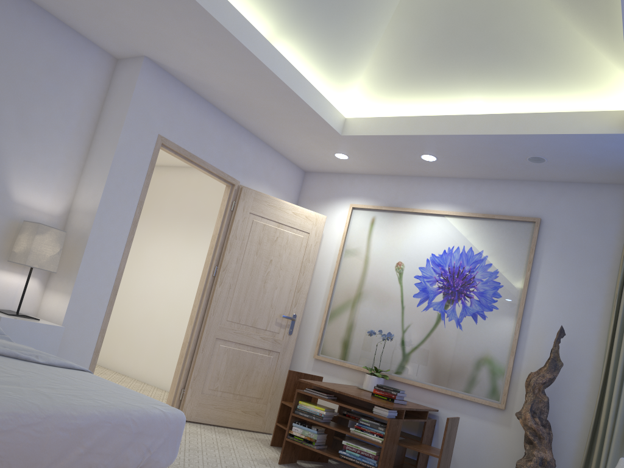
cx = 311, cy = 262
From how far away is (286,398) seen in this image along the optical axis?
434 centimetres

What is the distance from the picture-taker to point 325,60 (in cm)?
385

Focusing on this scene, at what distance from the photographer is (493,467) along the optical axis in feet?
12.7

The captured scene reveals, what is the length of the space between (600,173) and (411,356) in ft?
6.37

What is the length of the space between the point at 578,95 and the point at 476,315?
1716 millimetres

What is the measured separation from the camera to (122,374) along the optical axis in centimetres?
608

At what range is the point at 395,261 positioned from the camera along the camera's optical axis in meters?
4.67

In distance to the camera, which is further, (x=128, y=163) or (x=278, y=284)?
(x=278, y=284)

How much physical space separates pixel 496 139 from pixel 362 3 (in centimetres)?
127

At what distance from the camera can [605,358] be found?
3.58 m

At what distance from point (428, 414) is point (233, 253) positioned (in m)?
2.03

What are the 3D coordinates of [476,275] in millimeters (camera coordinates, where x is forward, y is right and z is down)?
(4278, 1302, 96)

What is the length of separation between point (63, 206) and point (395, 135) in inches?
95.0

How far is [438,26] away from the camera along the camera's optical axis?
3.53 meters

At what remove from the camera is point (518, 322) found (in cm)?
401

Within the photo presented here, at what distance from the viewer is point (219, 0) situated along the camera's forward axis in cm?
305

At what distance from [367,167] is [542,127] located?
1.73 m

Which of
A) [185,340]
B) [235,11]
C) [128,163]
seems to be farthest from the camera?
[185,340]

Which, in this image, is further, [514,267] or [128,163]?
[514,267]

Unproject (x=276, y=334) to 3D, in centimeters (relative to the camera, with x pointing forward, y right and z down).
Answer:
(476, -31, 63)

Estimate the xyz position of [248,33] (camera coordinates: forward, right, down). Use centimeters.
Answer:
(327, -39, -139)

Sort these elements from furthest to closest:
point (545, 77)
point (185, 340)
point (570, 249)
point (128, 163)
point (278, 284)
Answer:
point (278, 284) > point (185, 340) > point (570, 249) > point (128, 163) > point (545, 77)

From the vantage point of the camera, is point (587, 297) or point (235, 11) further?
point (587, 297)
